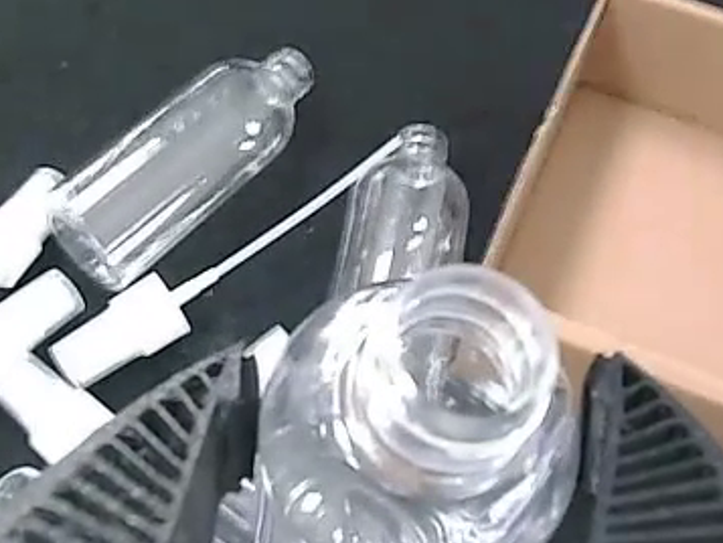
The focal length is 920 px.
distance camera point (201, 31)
37.3 cm.
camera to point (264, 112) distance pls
33.3 cm.
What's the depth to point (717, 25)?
32.0 cm.
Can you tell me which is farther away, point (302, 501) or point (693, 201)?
Point (693, 201).
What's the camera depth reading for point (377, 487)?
12.3 cm.
